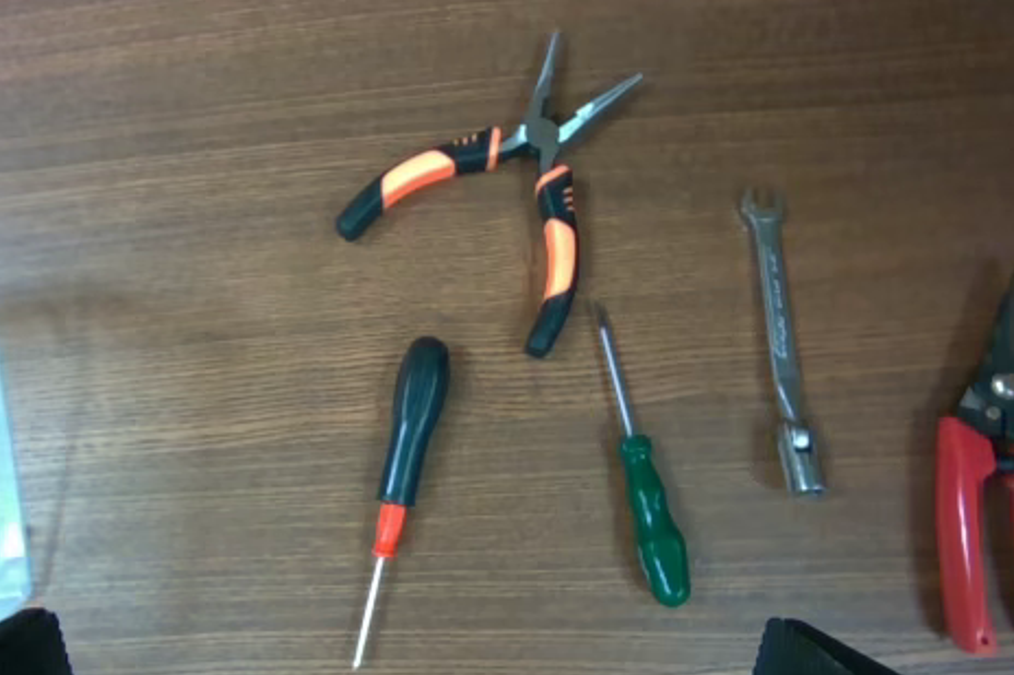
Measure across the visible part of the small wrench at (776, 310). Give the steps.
True size: about 13.7 cm
Opposite edges: (760, 206), (805, 493)
Apparent size = sqrt((805 - 760)^2 + (493 - 206)^2) = 291 px
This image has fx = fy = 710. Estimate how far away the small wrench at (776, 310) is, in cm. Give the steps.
Depth = focal length * true size / apparent size = 710 * 13.7 / 291 = 33.4 cm
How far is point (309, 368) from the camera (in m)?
0.34
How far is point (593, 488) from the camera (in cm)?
32.1
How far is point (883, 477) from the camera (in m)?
0.32
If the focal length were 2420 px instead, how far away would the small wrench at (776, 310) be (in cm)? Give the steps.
Depth = focal length * true size / apparent size = 2420 * 13.7 / 291 = 113.9 cm
